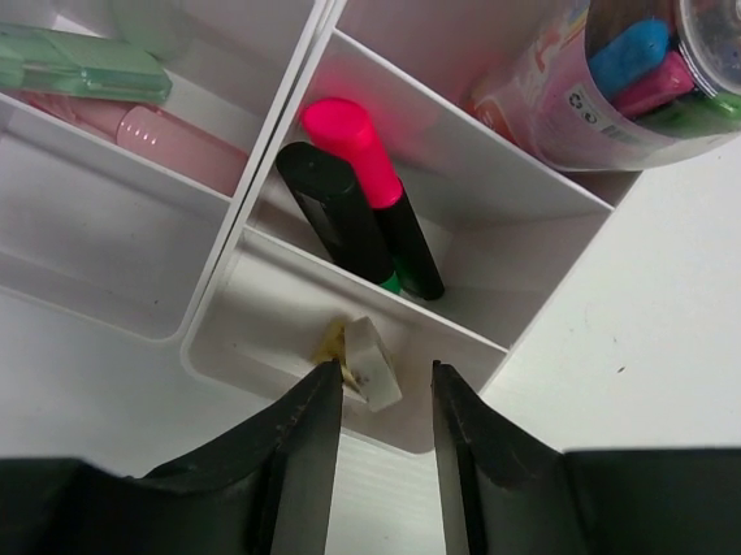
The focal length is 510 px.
1. How far off is the pink-and-black highlighter at (338, 124) from whoever took this picture in centimeters? Leave out the unit.
14.7
2. how far sideways is the pink-and-black highlighter at (338, 124) from the tool tip
Give it in centimeters. Leave out the unit. Count left as positive.
1.3
3. How big is the gap between the gripper tips and the white organiser at (100, 234) in centimeters? Leave out the unit.
14.0
4. The pink highlighter at (670, 81), relative to the gripper: left side or right side?
right
5. What is the depth gap between the gripper fingertips and the pink highlighter at (670, 81), along the approach direction only in centimeters? Leave out the unit.
1.4
